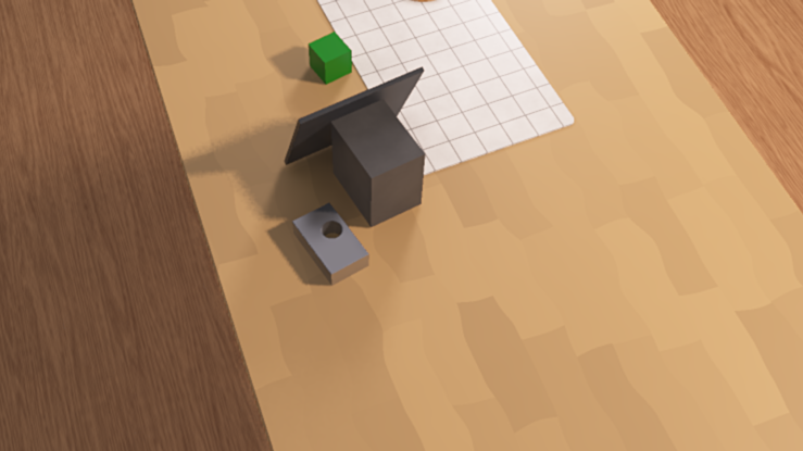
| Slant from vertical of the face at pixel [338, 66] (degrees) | 0 deg |
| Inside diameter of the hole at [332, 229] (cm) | 2.5 cm |
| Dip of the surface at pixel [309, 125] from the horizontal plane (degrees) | 69 deg |
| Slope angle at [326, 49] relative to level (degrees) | 0 deg |
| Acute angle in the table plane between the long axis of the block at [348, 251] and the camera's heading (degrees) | 37 deg |
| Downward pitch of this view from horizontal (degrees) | 55 deg |
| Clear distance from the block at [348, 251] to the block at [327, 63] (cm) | 20.2 cm |
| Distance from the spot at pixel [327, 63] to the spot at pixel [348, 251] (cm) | 27.4 cm |
